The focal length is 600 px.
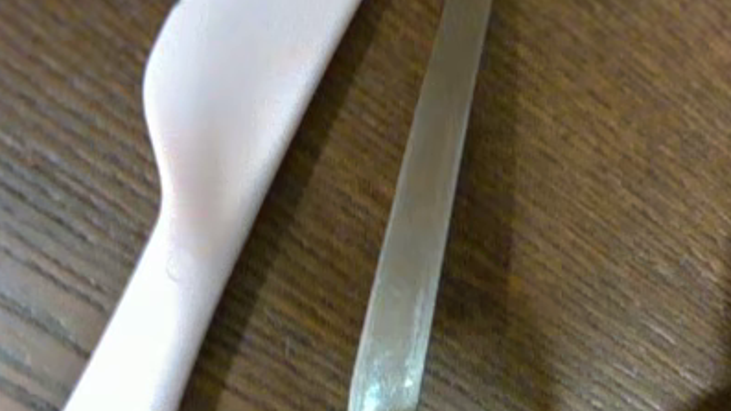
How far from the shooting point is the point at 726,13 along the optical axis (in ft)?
0.30

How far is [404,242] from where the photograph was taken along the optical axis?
0.309 ft

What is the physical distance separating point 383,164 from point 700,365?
0.06 metres

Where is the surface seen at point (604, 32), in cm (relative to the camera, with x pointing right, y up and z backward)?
(3.8, 2.8, -9.3)

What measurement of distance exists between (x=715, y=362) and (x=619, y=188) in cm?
3.5

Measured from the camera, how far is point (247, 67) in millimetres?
93

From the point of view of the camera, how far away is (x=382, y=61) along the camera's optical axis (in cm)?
9.4

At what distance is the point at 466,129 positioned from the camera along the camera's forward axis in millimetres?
93

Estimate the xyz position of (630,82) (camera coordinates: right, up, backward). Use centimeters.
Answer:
(4.3, 2.0, -9.4)

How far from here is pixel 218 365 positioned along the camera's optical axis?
0.10 meters

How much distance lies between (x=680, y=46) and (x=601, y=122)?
18mm

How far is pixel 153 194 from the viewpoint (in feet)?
0.33

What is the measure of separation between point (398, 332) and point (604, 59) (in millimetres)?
55

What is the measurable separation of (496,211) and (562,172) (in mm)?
13

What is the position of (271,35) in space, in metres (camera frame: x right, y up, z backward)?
(-0.013, 0.025, -0.093)

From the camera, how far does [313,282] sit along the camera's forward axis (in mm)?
98

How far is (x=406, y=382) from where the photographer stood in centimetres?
9.6

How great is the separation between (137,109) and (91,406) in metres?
0.05
